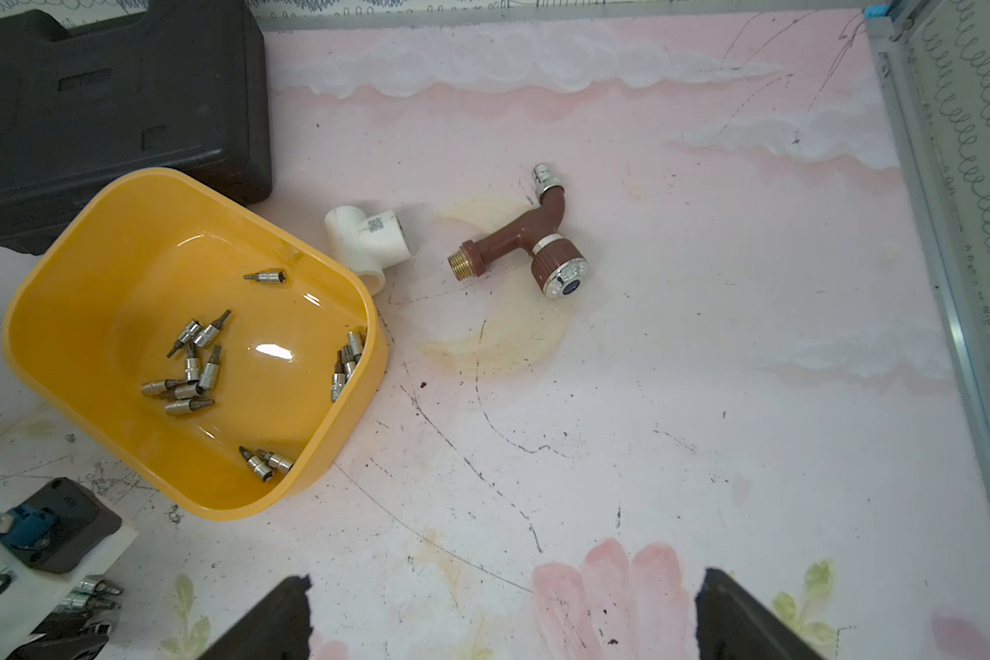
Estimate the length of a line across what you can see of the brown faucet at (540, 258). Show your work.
Actual size ≈ 7.2 cm
Edge pixels: (505, 225), (574, 291)
Size in pixels = sqrt((574 - 505)^2 + (291 - 225)^2) = 95 px
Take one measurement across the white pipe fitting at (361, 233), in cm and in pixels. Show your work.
Actual size ≈ 6.0 cm
Edge pixels: (335, 208), (394, 264)
Size in pixels = sqrt((394 - 335)^2 + (264 - 208)^2) = 81 px
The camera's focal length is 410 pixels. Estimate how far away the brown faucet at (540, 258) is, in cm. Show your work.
Depth = focal length * actual size / size in pixels = 410 * 7.2 / 95 = 31.1 cm
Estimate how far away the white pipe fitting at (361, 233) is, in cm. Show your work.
Depth = focal length * actual size / size in pixels = 410 * 6.0 / 81 = 30.4 cm
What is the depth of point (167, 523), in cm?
30.2
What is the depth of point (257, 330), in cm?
33.3
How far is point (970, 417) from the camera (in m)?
0.291
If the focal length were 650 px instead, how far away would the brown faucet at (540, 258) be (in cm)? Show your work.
Depth = focal length * actual size / size in pixels = 650 * 7.2 / 95 = 49.3 cm
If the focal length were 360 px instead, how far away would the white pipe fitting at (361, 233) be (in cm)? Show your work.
Depth = focal length * actual size / size in pixels = 360 * 6.0 / 81 = 26.7 cm
